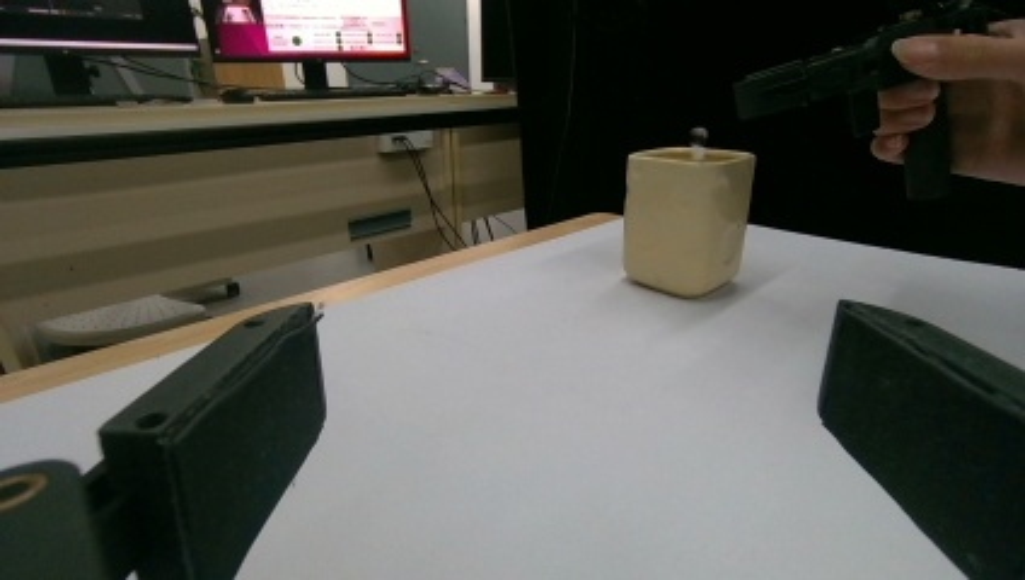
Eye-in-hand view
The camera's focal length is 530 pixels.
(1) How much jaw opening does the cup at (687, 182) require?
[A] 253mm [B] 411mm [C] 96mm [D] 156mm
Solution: C
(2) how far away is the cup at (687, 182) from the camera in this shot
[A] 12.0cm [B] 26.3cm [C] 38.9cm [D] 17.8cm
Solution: C
